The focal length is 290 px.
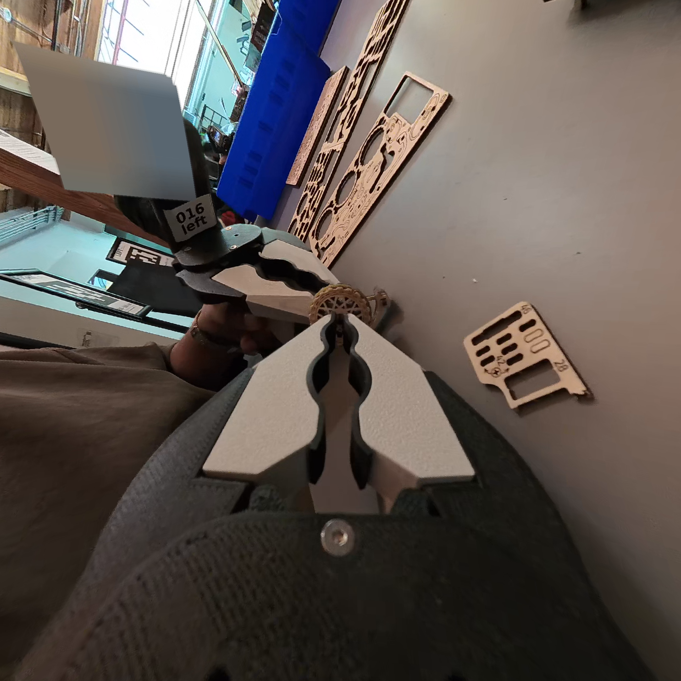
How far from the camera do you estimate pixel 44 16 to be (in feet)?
12.119

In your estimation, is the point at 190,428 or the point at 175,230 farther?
the point at 175,230

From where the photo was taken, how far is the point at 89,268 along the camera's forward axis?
423.7 cm

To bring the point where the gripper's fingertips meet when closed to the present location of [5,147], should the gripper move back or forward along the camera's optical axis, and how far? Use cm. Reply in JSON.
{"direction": "forward", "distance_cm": 115.5}

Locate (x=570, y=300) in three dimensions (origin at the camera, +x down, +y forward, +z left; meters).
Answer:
(-0.013, 0.095, -0.077)

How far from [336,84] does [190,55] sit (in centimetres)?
632.8

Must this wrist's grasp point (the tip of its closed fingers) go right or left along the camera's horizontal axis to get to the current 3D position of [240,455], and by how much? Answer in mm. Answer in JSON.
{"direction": "left", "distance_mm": 24}

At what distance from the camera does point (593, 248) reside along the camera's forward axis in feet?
0.309

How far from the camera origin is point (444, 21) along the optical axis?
216 millimetres

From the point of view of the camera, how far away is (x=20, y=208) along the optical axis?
165.36 inches

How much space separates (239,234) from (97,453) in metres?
0.202

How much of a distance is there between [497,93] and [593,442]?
173 mm

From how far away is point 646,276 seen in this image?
0.081 metres

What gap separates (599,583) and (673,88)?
5.71 inches

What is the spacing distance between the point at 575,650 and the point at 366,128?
0.354 meters

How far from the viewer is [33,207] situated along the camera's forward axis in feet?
14.451

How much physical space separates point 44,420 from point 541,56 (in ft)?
1.275

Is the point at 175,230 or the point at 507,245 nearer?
the point at 507,245

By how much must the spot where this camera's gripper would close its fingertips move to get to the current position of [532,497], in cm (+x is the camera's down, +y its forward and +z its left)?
(4.7, -9.3, -4.0)

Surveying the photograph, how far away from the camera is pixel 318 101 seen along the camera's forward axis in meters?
0.487

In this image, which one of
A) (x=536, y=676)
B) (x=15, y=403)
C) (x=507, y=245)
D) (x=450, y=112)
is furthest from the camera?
(x=15, y=403)

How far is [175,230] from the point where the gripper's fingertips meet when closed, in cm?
16.7

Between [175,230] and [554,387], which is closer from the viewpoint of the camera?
[554,387]

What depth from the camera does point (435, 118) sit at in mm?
190

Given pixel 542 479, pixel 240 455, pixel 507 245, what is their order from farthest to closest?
pixel 507 245, pixel 542 479, pixel 240 455

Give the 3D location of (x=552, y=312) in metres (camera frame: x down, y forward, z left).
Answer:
(-0.010, 0.099, -0.074)

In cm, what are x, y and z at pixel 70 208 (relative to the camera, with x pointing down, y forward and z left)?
(-70.0, 150.9, 142.7)
